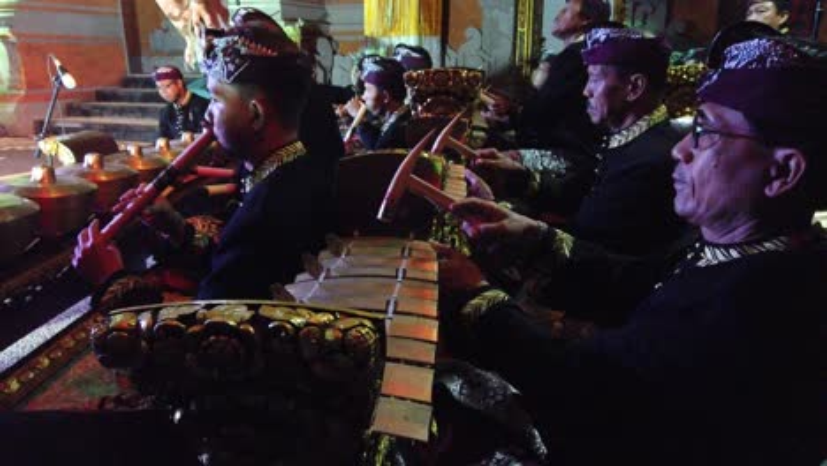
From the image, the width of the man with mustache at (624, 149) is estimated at 0.50 m.
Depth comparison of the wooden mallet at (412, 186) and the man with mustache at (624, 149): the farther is the man with mustache.
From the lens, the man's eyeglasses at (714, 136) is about 1.33 m away.
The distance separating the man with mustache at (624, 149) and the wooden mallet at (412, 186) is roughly 0.76 m.
